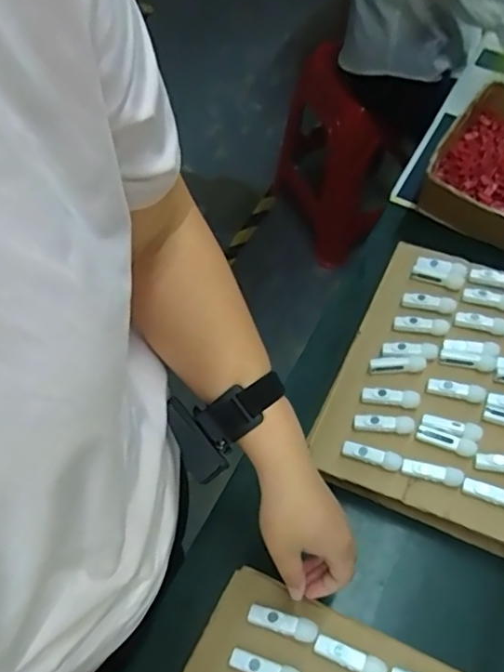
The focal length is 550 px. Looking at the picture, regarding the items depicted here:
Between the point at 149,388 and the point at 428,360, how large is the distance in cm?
35.7

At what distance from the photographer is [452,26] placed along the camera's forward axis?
124.2cm

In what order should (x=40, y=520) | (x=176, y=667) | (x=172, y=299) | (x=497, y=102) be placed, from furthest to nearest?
(x=497, y=102)
(x=176, y=667)
(x=172, y=299)
(x=40, y=520)

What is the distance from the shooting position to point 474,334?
0.66 m

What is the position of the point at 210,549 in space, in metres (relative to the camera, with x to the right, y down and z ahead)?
(-0.044, 0.234, 0.565)

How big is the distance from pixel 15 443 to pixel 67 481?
0.04 metres

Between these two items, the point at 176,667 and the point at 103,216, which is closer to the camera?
the point at 103,216

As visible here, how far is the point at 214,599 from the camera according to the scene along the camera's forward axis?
0.54 meters

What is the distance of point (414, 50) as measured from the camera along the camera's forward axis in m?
1.20

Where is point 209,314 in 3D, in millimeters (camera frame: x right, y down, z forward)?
(-29, -11, 412)

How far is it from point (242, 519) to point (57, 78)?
1.503ft

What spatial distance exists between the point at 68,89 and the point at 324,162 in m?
1.41

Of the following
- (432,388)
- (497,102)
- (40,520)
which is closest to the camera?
(40,520)

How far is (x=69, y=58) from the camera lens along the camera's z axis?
8.90 inches

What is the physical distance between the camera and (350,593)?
542 mm

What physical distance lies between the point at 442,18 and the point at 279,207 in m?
0.71

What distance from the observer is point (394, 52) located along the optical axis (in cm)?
123.1

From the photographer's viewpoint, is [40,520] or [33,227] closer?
[33,227]

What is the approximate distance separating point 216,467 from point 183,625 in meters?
0.21

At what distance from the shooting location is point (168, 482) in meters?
0.41

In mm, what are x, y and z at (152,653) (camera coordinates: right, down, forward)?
(-99, 318, 509)

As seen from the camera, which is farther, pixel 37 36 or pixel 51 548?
pixel 51 548

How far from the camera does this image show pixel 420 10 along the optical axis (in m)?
1.21
